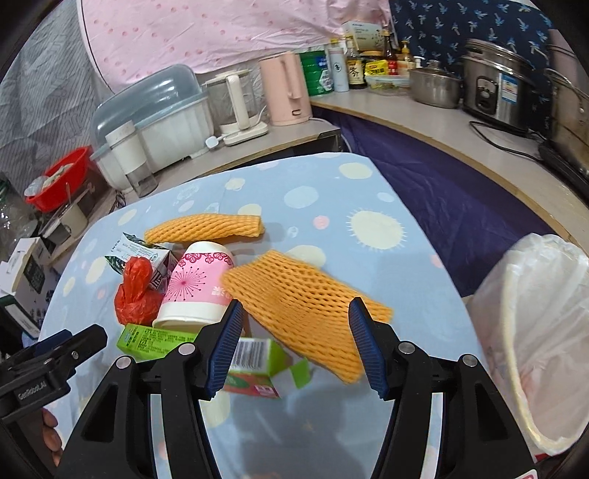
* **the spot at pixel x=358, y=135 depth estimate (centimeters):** 62.7
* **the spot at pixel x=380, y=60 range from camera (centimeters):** 63.2
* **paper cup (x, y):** x=199, y=287
